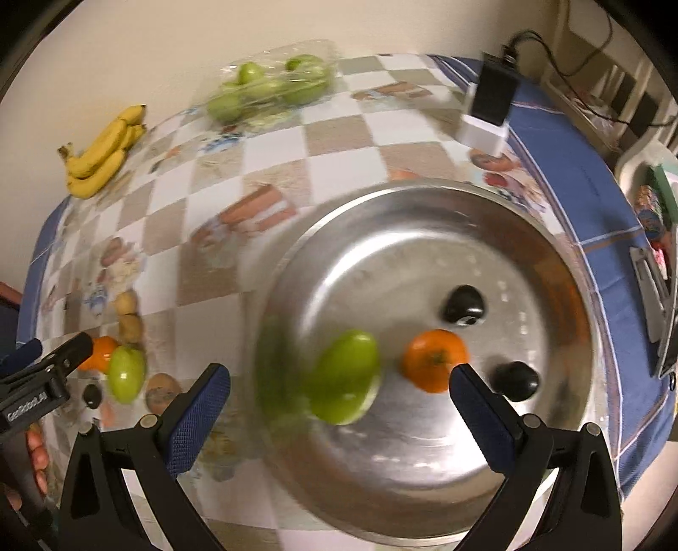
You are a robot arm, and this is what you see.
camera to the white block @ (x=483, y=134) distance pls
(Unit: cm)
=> Depth: 18.8 cm.
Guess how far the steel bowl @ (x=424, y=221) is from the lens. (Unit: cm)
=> Close to 17.6 cm.
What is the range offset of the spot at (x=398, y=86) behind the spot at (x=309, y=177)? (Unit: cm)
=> Depth difference is 4.1 cm.
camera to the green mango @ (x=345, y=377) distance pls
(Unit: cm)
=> Looks like 13.3 cm.
